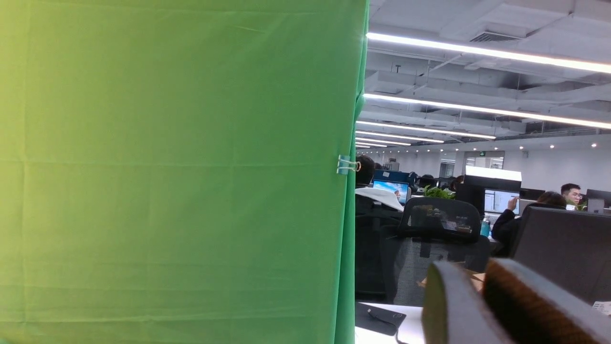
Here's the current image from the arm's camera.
Estimate how far from the lens the point at (323,168) is. Roughly is fine.
=> Roughly 75cm.
For the log: distance between the curtain seen at (167,167) and the point at (24,249)? Roughly is fine.
=> Best guess: 25cm.
What is the distance between the point at (200,290) and the point at (323,168), measured point to point? Roughly is fine.
=> Around 29cm.
Can you tell how far the point at (481,103) is from the camera? Roughly is fine.
=> About 718cm from the camera.
From the camera, how far is the curtain seen at (167,167)? Roughly is fine.
=> 71cm from the camera.
Does the point at (200,290) lie beyond 100cm of the camera? True or false?
=> false
I'm checking: the point at (311,57) further than 100cm from the camera? True or false?
=> false
